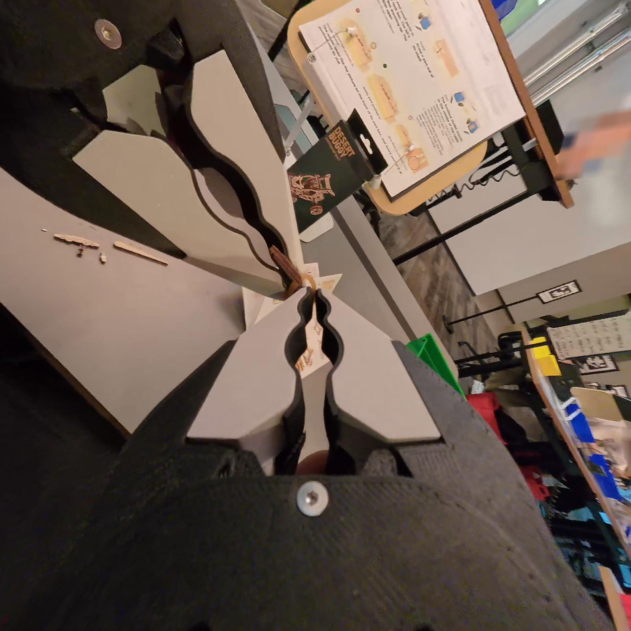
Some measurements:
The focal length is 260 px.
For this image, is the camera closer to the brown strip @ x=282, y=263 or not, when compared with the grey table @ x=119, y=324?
Yes.

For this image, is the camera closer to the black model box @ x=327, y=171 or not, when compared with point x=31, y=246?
No.

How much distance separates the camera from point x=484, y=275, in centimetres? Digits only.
445.9

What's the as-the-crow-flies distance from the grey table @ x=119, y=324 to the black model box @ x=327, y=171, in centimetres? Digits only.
35.0

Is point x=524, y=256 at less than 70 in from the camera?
No.

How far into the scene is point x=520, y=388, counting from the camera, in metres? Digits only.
2.571

